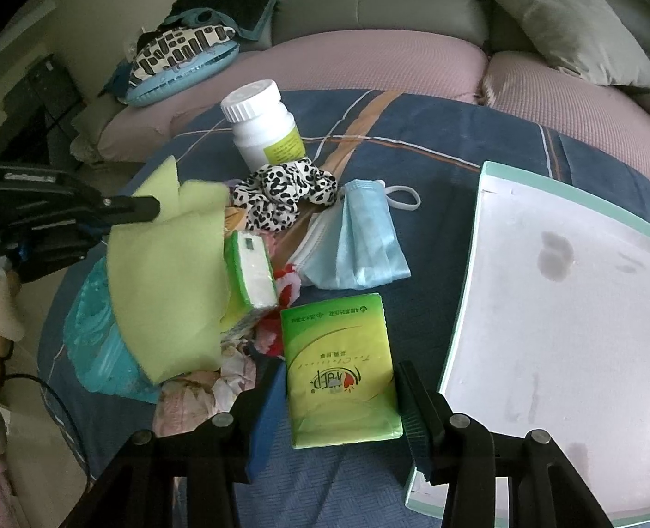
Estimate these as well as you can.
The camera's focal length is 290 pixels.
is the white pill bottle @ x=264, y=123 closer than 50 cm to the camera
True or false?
true
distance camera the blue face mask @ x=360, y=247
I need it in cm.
16.4
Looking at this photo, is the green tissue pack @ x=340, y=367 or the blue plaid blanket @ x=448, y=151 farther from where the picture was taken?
blue plaid blanket
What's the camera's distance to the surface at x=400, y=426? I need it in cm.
9.6
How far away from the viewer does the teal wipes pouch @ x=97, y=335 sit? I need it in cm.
11.7
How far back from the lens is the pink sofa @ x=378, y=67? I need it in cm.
41.8
